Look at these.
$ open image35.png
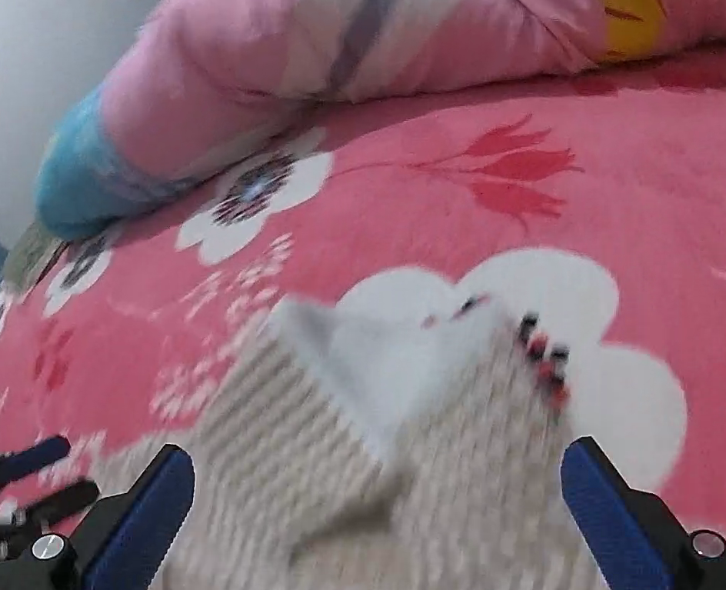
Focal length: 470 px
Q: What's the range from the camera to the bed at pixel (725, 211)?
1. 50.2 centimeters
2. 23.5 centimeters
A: 2
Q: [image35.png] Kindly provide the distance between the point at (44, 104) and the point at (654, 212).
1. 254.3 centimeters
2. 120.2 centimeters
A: 1
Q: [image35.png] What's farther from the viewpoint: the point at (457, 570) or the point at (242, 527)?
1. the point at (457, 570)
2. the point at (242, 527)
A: 2
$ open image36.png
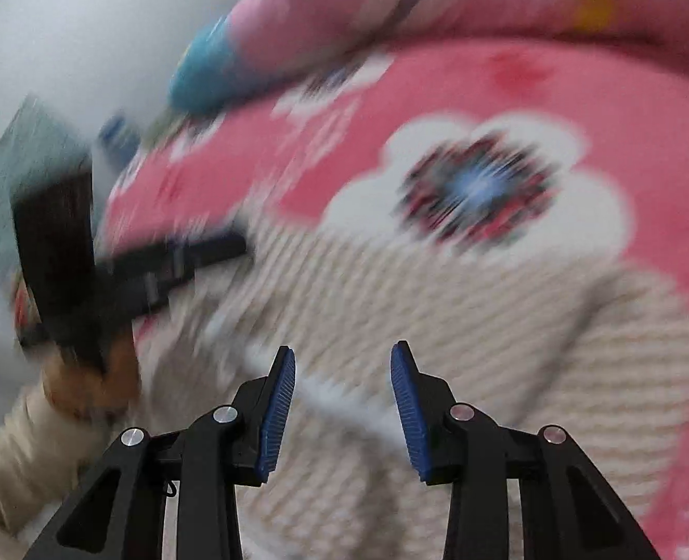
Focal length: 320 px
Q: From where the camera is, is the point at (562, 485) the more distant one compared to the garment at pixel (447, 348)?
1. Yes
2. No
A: 2
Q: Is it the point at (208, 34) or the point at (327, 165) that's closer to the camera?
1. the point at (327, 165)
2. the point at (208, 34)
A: 1
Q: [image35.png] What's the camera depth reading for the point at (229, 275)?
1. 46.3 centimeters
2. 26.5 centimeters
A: 1
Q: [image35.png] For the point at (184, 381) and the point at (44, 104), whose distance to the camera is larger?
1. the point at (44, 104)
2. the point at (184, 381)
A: 1
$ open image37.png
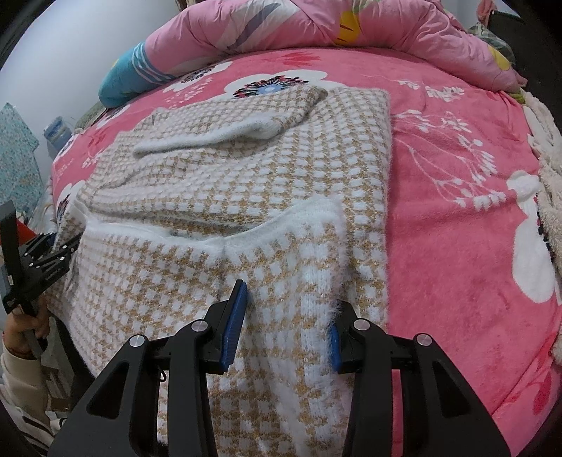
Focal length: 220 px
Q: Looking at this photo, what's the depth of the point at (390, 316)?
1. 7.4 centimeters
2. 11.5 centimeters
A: 2
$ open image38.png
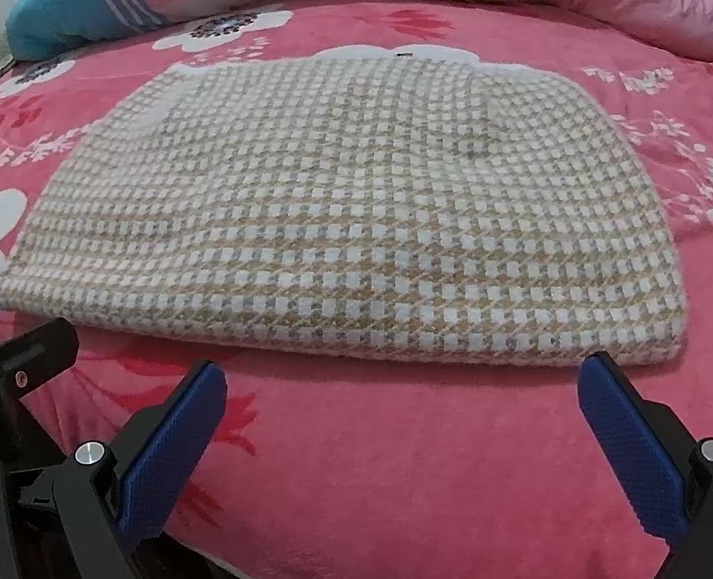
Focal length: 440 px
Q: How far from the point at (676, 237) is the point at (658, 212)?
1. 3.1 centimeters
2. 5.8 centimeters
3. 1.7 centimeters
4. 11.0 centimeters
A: 2
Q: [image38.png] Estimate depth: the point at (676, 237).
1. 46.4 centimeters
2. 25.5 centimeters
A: 2
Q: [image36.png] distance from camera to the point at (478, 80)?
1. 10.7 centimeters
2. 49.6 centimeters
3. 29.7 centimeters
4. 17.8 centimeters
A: 3
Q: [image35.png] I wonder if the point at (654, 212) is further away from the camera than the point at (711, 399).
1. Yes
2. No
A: 1
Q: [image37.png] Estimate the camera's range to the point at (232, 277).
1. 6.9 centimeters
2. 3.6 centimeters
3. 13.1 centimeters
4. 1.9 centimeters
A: 3
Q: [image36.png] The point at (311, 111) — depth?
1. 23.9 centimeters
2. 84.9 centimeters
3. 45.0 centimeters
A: 3
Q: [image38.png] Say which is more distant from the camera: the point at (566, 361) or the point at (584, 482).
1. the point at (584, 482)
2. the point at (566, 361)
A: 2
